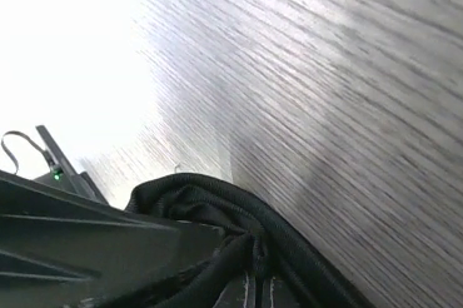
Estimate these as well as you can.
The black fabric at (197,198) on the left side of the tool? (Y/N)
Answer:
Y
What advance is still needed to bring the fingertips level with the black fabric at (197,198)? [cm]
Answer:
~2.2 cm
